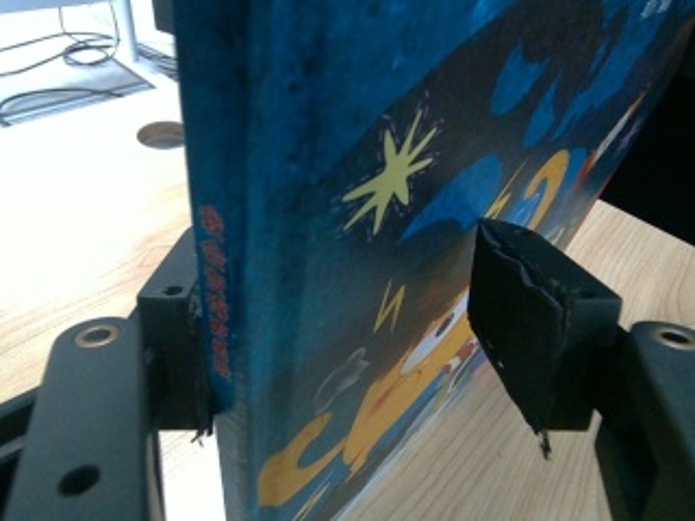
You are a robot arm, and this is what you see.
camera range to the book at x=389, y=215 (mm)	72
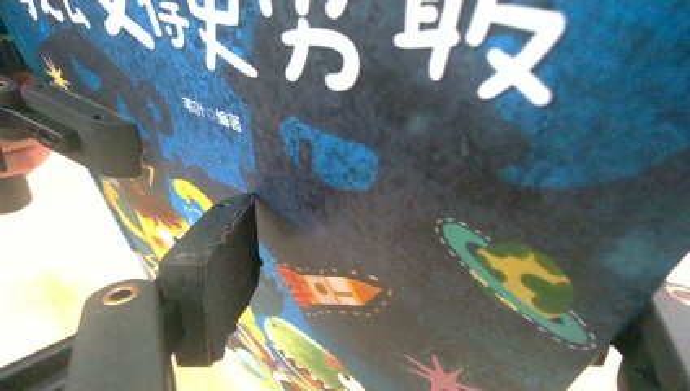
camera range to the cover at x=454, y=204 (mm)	64
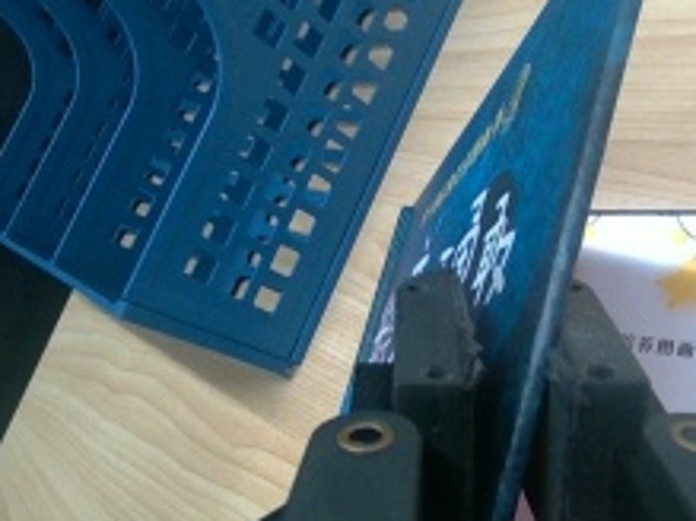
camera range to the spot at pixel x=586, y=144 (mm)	84
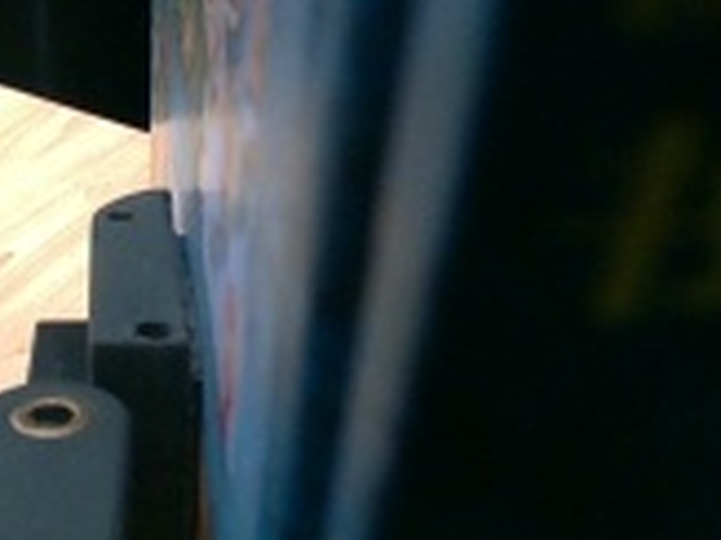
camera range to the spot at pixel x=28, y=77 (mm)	1542
